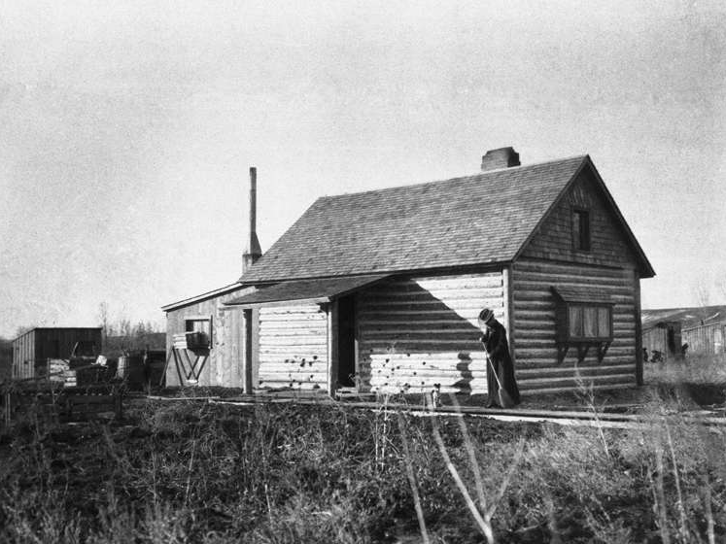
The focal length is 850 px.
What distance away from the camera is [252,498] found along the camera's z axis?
7.58 m

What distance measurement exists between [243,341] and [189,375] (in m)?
2.60

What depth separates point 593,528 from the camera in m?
6.25

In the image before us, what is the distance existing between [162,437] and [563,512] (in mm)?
5922

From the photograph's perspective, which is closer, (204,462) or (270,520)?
(270,520)

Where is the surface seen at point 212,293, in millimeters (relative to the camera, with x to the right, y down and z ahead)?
(-4363, 633, 24489)

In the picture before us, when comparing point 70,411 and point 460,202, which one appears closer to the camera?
point 70,411

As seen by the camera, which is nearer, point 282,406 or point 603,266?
point 282,406

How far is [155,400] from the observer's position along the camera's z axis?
1732cm

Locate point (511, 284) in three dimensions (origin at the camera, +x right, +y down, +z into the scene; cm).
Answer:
(327, 27, 1863)

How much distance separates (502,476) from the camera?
7704mm

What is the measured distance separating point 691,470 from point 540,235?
1216cm

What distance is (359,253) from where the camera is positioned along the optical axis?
22.2m

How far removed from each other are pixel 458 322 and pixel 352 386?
3.79 metres

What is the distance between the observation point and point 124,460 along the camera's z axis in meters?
8.69

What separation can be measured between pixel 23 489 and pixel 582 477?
5.30 meters

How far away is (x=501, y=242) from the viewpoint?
62.5 feet

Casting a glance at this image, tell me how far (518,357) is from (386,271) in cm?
387

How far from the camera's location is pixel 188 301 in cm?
2508

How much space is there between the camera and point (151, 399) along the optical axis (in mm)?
17676

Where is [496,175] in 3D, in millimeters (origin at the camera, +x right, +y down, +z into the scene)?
(3606, -2619, 22945)

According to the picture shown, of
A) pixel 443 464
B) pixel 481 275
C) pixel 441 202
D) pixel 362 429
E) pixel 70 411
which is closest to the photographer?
pixel 443 464

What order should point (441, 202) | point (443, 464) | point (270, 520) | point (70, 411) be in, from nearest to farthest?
point (270, 520) < point (443, 464) < point (70, 411) < point (441, 202)
